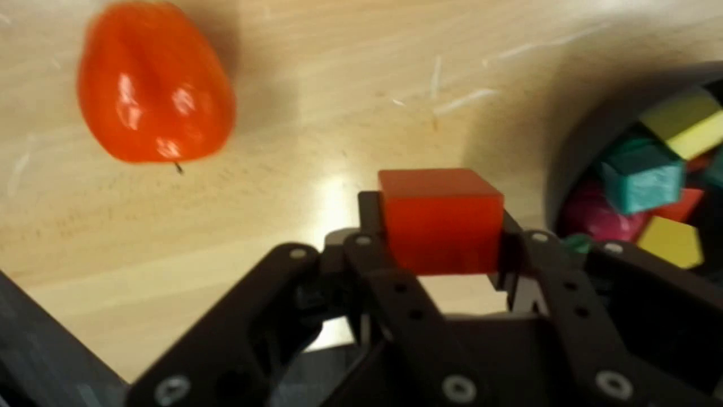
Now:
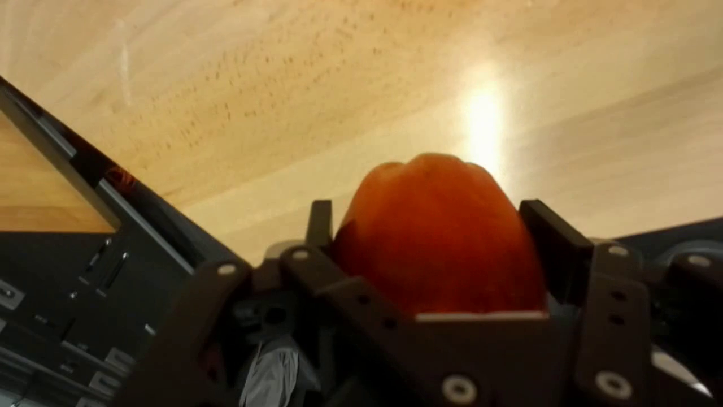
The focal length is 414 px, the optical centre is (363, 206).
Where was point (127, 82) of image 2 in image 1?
[17, 177]
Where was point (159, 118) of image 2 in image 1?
[38, 209]
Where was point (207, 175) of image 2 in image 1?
[70, 261]
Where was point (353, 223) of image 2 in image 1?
moved
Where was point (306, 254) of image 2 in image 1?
on the gripper
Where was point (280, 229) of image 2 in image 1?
[131, 315]
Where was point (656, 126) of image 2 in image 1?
hidden
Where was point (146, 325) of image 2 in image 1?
out of view
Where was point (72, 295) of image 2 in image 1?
out of view
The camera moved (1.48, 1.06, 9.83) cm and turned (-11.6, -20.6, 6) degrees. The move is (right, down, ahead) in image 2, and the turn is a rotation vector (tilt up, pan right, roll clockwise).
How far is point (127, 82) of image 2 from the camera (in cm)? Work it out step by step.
Same point in image 1: (17, 177)
Lens distortion: small
Corrected for the turn = (17, 177) rotated by (11.6, 20.6, -6) degrees = (208, 128)
Disparity in x = 208 − 127 = 81 px
Pixels from centre = 208 − 363 = -155 px
Depth = (focal length × move right − pixels from centre × move ahead) / disparity = (414 × 1.48 − (-155) × 9.83) / 81 = (612.72 − (-1523.65)) / 81 = 2136.37 / 81 = 26.4 cm
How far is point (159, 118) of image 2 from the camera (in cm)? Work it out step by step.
Same point in image 1: (38, 209)
Lens distortion: small
Corrected for the turn = (38, 209) rotated by (11.6, 20.6, -6) degrees = (228, 152)
Disparity in x = 228 − 159 = 69 px
Pixels from centre = 228 − 363 = -135 px
Depth = (focal length × move right − pixels from centre × move ahead) / disparity = (414 × 1.48 − (-135) × 9.83) / 69 = (612.72 − (-1327.05)) / 69 = 1939.77 / 69 = 28.1 cm
